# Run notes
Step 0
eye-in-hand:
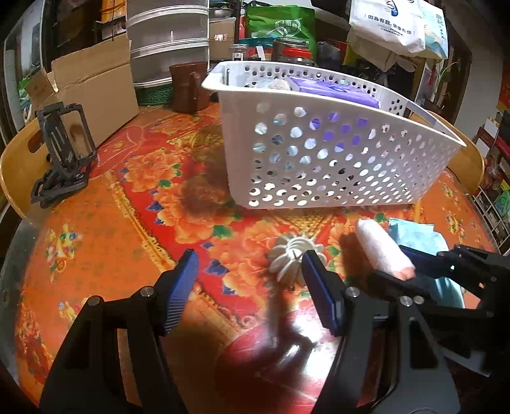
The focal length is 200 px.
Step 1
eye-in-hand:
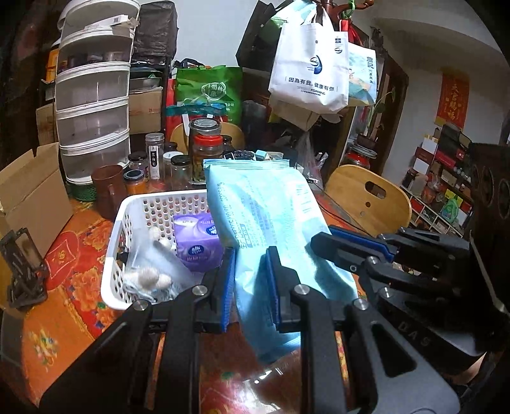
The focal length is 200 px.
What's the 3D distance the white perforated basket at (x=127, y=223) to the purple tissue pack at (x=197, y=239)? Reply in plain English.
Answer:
The distance from the white perforated basket at (x=127, y=223) to the purple tissue pack at (x=197, y=239) is 12.4 cm.
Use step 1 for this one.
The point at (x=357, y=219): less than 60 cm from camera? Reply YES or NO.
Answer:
NO
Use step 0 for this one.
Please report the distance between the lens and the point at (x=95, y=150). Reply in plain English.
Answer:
The distance from the camera to the point at (x=95, y=150) comes out to 24.0 cm.
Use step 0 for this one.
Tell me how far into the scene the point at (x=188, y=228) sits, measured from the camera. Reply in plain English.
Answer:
Seen from the camera, the point at (x=188, y=228) lies at a depth of 18.3 cm.
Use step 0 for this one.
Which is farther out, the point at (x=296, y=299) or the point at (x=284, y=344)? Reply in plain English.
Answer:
For the point at (x=296, y=299) versus the point at (x=284, y=344), the deeper object is the point at (x=296, y=299).
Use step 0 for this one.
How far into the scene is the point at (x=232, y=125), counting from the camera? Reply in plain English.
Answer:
Judging by eye, the point at (x=232, y=125) is 12.2 cm from the camera.
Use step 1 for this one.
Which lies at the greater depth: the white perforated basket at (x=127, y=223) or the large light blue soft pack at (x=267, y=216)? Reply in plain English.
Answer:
Between the white perforated basket at (x=127, y=223) and the large light blue soft pack at (x=267, y=216), the greater distance from the camera belongs to the white perforated basket.
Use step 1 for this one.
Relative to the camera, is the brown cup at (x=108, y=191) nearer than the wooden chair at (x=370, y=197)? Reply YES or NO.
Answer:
YES
